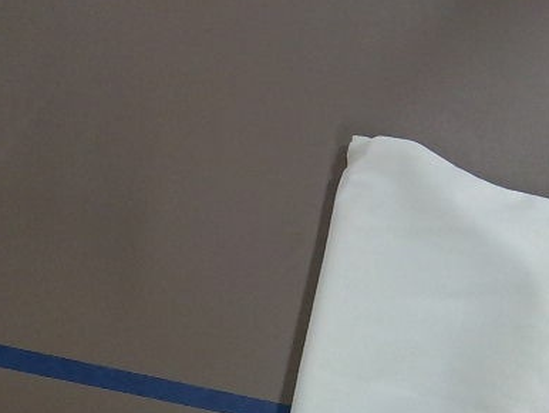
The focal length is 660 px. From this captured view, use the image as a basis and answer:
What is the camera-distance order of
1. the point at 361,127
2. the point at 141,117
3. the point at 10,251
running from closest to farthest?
the point at 10,251, the point at 141,117, the point at 361,127

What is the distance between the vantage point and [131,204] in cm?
32.7

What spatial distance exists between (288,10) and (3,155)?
0.568 ft

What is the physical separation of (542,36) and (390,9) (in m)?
0.096

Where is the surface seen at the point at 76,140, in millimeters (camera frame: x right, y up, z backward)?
(-99, 33, -330)

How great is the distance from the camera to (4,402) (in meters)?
0.287

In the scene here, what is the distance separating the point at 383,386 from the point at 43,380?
16.3 centimetres

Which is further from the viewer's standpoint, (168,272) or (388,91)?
(388,91)

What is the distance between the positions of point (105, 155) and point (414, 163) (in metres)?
0.164

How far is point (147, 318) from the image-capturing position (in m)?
0.312

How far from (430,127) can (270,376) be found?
0.543ft

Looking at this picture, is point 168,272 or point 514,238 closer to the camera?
point 168,272

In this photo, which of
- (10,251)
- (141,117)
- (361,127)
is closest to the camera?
(10,251)

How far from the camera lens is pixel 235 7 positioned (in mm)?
372

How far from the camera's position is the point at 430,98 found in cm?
38.4

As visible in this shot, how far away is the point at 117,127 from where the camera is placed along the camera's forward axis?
1.106 feet

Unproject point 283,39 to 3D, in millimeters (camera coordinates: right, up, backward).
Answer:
(5, 91, -373)

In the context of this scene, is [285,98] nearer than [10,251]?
No

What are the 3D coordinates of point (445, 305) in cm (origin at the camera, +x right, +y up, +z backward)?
(9.0, -5.2, -34.9)

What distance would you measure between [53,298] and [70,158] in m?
0.070

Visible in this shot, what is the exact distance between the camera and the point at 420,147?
370 mm

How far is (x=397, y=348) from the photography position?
0.334 m

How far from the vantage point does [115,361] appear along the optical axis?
30.3cm
